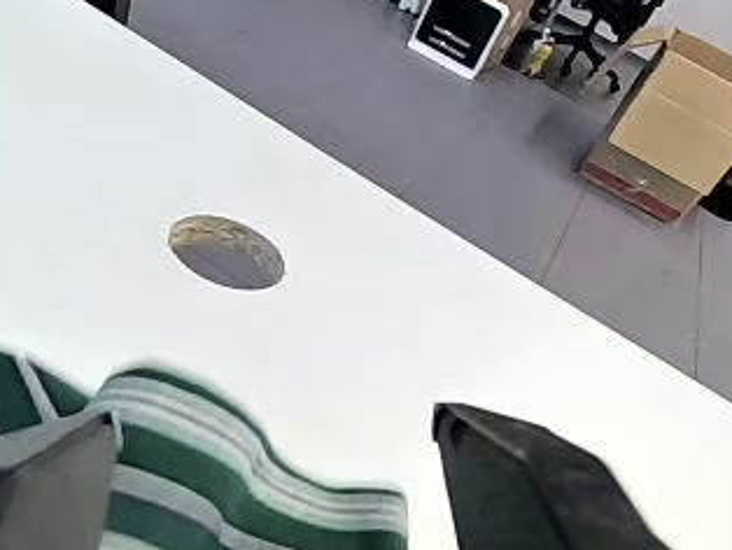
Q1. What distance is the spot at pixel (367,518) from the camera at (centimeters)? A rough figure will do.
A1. 20 centimeters.

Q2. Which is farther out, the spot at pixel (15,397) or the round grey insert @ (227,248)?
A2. The round grey insert @ (227,248).

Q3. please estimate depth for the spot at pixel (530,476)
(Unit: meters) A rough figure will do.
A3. 0.07 meters.

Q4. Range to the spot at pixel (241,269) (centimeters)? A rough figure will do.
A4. 29 centimeters.

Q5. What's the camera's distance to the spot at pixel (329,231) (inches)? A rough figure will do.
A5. 13 inches.

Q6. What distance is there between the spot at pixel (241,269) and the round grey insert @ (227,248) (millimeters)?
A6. 14 millimeters.

